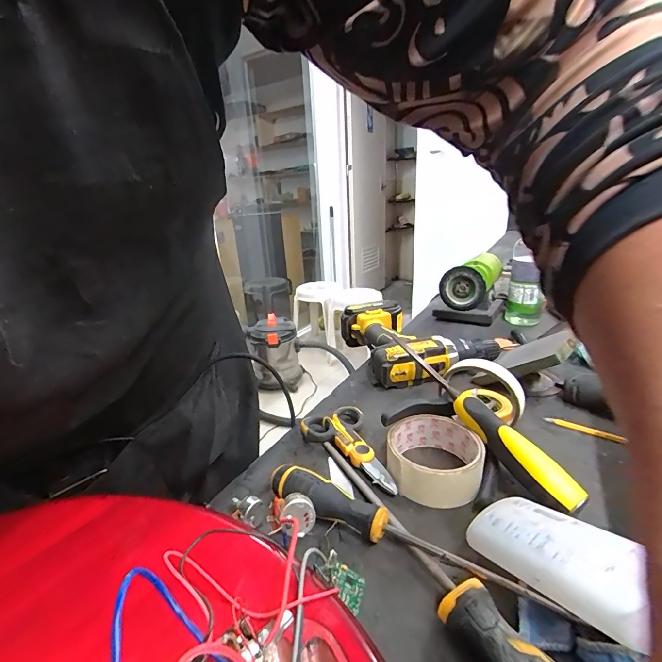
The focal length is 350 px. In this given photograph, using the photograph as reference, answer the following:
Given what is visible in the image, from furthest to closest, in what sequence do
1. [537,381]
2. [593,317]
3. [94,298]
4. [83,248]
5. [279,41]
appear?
1. [537,381]
2. [279,41]
3. [94,298]
4. [83,248]
5. [593,317]

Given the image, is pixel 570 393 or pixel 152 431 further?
pixel 570 393

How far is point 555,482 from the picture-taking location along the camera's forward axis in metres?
0.293

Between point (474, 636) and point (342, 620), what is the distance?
0.283ft

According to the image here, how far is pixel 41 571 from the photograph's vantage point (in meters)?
0.207

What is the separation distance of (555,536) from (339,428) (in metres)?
0.218

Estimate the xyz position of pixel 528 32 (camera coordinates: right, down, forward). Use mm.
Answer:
(90, -135, 160)

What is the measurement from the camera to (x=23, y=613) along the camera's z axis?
7.36 inches

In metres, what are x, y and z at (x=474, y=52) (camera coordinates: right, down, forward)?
(0.067, -0.130, 0.166)

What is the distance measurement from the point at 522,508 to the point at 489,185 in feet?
6.480

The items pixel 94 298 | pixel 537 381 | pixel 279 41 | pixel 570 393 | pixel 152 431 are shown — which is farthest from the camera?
pixel 537 381

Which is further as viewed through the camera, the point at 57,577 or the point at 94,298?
the point at 57,577

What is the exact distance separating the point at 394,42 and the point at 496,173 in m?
0.102

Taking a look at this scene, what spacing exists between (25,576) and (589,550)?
1.075 ft

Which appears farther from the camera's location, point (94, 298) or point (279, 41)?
point (279, 41)

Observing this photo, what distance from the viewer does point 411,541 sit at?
10.28 inches

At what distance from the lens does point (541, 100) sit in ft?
0.567

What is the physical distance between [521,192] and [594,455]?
313 millimetres

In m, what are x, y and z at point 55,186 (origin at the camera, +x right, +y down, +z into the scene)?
(-0.101, -0.053, 0.130)

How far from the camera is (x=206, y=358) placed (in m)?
0.384

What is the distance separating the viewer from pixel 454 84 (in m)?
0.182

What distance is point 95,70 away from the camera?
0.121m

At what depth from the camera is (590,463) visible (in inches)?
13.84
